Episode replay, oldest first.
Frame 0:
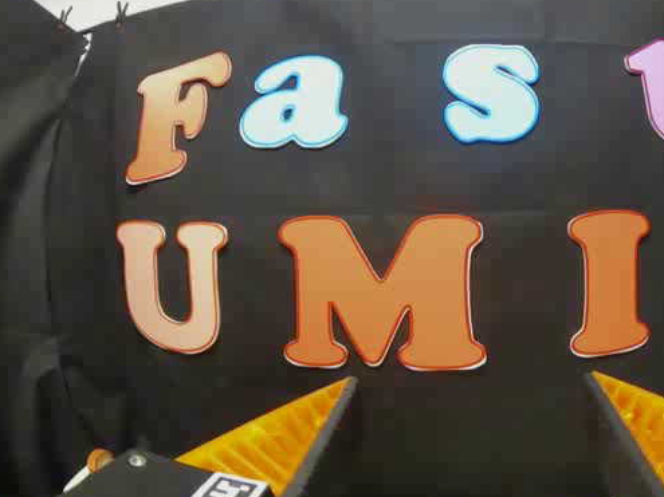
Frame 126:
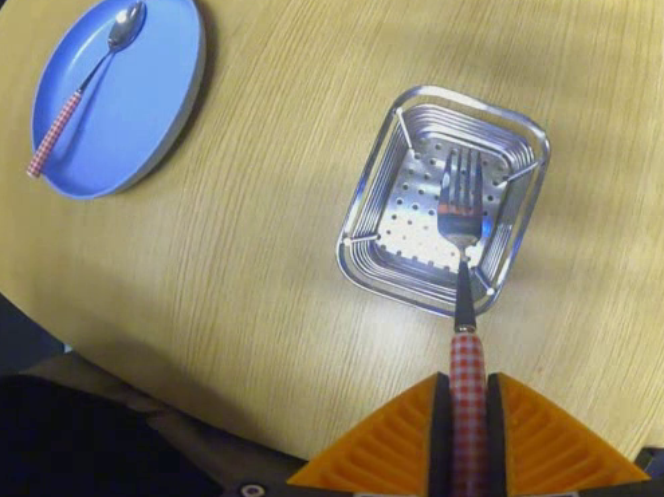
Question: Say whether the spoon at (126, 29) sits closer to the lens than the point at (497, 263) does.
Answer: No.

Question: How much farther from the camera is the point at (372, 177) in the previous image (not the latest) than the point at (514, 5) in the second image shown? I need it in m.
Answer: 0.535 meters.

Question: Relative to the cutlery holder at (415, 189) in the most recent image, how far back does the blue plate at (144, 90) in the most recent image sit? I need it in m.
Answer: Roughly 0.057 meters.

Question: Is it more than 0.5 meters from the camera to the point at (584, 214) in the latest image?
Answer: No.

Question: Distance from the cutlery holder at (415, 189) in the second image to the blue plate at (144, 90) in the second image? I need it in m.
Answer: Roughly 0.251 meters.

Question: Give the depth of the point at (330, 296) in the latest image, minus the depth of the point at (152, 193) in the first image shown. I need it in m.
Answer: -0.620 meters.

